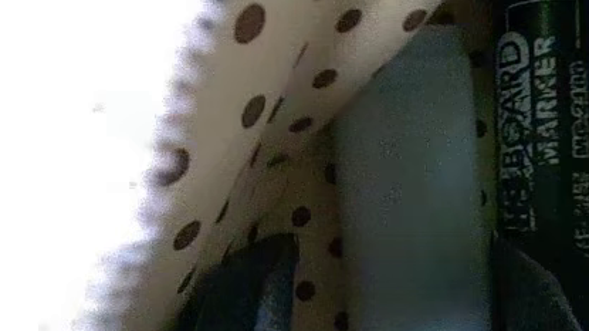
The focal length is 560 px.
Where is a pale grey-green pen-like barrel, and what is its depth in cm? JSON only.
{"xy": [413, 291], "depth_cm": 9.8}
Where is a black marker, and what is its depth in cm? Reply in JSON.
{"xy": [542, 77], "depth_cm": 10.6}
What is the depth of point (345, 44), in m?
0.084
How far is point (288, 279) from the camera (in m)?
0.091
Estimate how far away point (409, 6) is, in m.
0.085
